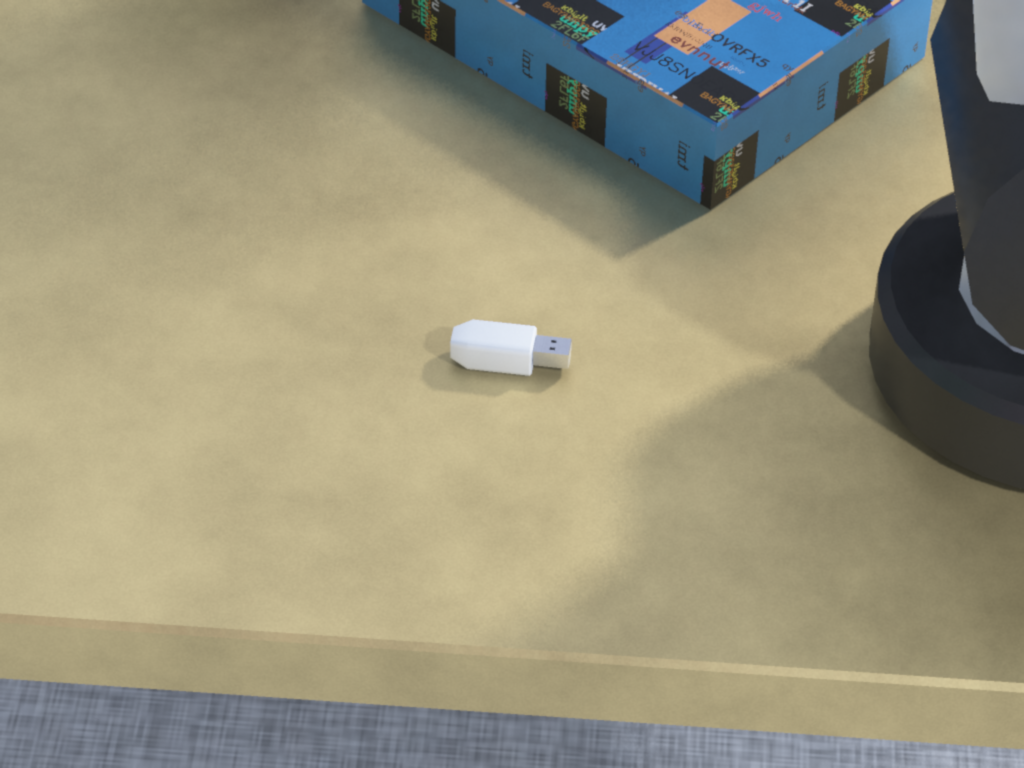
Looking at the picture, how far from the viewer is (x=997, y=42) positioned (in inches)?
35.34

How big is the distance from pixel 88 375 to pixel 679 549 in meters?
0.205

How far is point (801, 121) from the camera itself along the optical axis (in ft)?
3.559

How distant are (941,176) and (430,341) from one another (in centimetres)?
20.1

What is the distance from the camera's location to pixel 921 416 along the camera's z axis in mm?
975

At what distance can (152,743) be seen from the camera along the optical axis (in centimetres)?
199.6

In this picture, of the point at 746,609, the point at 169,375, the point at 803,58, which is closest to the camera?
the point at 746,609

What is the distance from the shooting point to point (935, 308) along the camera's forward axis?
3.217ft

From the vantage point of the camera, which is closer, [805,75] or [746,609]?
[746,609]

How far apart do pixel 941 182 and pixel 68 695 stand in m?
1.080

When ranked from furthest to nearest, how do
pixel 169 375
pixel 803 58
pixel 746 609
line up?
pixel 803 58
pixel 169 375
pixel 746 609

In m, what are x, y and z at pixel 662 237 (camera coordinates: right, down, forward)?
(0.052, -0.051, 1.057)

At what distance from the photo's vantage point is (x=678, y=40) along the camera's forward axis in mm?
1074

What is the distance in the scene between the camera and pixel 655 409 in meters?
0.995

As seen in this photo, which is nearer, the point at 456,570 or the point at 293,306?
the point at 456,570

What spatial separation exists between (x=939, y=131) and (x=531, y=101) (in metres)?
0.148

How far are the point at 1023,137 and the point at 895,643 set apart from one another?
15.7cm

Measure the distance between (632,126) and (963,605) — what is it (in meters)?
0.231

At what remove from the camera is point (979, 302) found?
922mm

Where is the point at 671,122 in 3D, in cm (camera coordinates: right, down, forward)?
(5.5, -9.0, 105.7)

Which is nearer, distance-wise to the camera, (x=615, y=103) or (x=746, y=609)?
(x=746, y=609)

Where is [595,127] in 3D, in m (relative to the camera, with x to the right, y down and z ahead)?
(0.030, -0.091, 1.089)

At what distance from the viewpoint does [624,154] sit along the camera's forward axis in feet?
3.559
